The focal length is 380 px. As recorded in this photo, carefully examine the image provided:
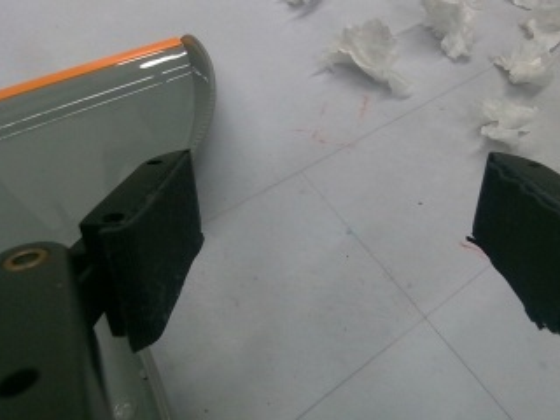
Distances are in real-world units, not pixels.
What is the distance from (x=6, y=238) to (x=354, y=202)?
16.3 centimetres

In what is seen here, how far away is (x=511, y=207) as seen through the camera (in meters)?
0.085

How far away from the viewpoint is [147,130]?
0.217 m

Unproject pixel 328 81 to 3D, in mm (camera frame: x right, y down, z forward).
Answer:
(30, -80, 233)

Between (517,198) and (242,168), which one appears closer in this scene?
(517,198)

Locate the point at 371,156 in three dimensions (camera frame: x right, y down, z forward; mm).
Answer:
(50, -29, 201)

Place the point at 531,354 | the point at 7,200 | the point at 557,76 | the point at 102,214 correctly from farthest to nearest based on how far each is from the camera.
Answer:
the point at 557,76 → the point at 7,200 → the point at 531,354 → the point at 102,214

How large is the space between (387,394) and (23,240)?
173 mm

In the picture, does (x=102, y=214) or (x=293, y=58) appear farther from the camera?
(x=293, y=58)

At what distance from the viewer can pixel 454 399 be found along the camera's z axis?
5.36 inches

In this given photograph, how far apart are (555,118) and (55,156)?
280 millimetres

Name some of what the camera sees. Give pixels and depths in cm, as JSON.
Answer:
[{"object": "dustpan", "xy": [49, 139], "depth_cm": 21.6}]

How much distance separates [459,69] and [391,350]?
0.604 feet

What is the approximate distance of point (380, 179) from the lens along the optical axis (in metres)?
0.192

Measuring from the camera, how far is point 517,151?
196 mm

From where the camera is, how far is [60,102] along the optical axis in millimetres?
229

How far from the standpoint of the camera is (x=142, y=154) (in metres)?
0.208

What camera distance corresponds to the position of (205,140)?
21.2 cm
